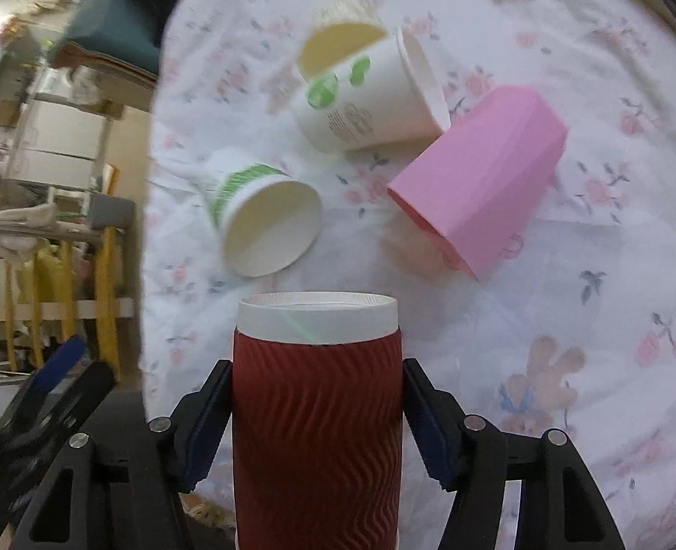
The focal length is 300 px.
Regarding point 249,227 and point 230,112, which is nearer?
point 249,227

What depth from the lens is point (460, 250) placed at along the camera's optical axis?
117mm

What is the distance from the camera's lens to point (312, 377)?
0.080 m

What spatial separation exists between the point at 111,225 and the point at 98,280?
11.17 inches

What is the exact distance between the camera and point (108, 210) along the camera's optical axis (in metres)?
1.142

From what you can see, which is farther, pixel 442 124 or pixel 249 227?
pixel 249 227

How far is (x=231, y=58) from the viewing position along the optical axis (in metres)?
0.262

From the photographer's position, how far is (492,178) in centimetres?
10.9

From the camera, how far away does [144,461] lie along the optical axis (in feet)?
0.173

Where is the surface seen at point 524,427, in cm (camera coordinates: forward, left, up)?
(13.5, -11.1, -8.7)

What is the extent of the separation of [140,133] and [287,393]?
1893 mm

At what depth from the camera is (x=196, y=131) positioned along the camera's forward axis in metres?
0.275

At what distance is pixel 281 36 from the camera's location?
23.3 cm

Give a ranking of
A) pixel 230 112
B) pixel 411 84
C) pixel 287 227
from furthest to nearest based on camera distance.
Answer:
pixel 230 112 > pixel 287 227 > pixel 411 84

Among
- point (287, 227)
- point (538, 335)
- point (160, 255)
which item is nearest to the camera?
point (538, 335)

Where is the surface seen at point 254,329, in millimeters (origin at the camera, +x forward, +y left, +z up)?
(88, 25, -16)

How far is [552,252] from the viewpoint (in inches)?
5.47

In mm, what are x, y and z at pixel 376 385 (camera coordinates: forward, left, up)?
(87, -12, -33)

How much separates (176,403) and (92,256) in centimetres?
191.2

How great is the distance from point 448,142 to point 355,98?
53 mm

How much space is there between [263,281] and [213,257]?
6.4 centimetres

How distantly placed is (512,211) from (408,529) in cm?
20.5

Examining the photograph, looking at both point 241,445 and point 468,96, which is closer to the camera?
point 241,445
